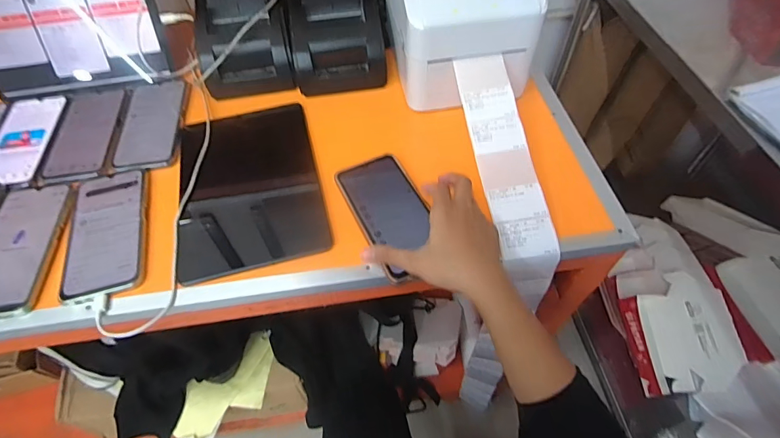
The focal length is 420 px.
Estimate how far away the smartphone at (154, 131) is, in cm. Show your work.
Edges: (165, 82), (140, 168)
Actual span across the view ≈ 12.3 cm
Span in the image = sqrt((165 - 140)^2 + (168 - 82)^2) = 90 px
Depth = focal length * actual span / span in the image = 420 * 12.3 / 90 = 57.4 cm
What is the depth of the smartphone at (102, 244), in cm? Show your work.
Edges: (116, 174), (96, 295)
Actual span across the view ≈ 14.0 cm
Span in the image = sqrt((116 - 96)^2 + (295 - 174)^2) = 123 px
Depth = focal length * actual span / span in the image = 420 * 14.0 / 123 = 47.8 cm
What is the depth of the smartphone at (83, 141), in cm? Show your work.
Edges: (123, 89), (45, 182)
Actual span across the view ≈ 16.5 cm
Span in the image = sqrt((123 - 45)^2 + (182 - 89)^2) = 121 px
Depth = focal length * actual span / span in the image = 420 * 16.5 / 121 = 57.3 cm
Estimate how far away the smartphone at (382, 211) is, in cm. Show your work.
Edges: (350, 167), (409, 278)
Actual span across the view ≈ 14.2 cm
Span in the image = sqrt((409 - 350)^2 + (278 - 167)^2) = 126 px
Depth = focal length * actual span / span in the image = 420 * 14.2 / 126 = 47.3 cm
